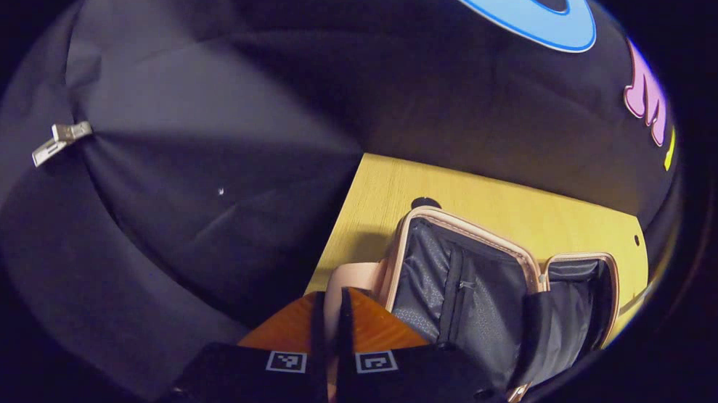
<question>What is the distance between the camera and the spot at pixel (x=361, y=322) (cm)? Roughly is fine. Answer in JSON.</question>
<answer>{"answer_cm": 11}</answer>
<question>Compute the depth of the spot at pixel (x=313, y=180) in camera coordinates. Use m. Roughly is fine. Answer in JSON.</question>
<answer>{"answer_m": 0.44}</answer>
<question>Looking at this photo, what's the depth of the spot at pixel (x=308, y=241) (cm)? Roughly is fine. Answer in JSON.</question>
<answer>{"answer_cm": 45}</answer>
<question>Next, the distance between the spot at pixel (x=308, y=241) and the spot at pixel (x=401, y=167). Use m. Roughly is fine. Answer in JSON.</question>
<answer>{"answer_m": 0.25}</answer>
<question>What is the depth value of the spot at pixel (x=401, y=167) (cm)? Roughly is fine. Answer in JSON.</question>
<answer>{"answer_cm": 46}</answer>
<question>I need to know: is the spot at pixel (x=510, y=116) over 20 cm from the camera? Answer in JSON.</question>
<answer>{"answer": true}</answer>
